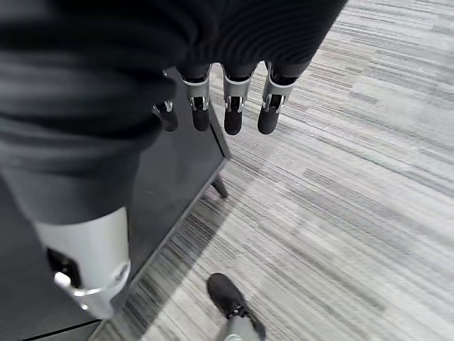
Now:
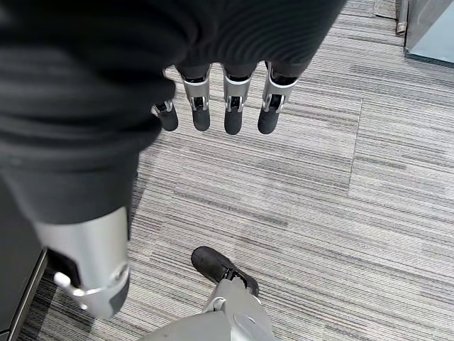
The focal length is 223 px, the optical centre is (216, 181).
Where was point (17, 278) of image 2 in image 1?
hidden
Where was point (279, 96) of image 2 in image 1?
on the gripper
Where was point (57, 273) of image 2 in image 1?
on the gripper
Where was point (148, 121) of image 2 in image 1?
on the gripper
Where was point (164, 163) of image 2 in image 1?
[256, 193]
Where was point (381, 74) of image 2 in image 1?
out of view
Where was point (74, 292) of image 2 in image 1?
on the gripper
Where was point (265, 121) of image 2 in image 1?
on the gripper
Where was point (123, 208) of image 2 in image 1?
on the gripper
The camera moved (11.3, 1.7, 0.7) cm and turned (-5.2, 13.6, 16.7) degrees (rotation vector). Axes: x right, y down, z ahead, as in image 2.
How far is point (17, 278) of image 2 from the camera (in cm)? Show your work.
Match in image 1: hidden, so can't triangulate
Depth by eye ≈ 34.0 cm
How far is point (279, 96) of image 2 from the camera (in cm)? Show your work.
Match in image 1: it moves with the camera, so can't triangulate
Depth by eye ≈ 13.5 cm
